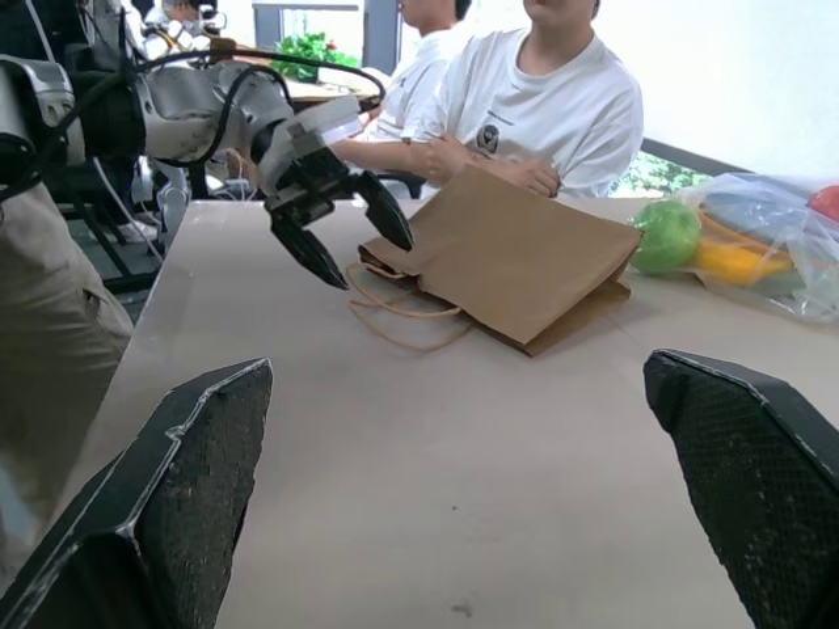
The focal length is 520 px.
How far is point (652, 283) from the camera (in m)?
0.484
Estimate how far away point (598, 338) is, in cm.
39.1
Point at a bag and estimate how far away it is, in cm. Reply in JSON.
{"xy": [531, 267], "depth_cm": 42.9}
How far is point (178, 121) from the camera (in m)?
0.363
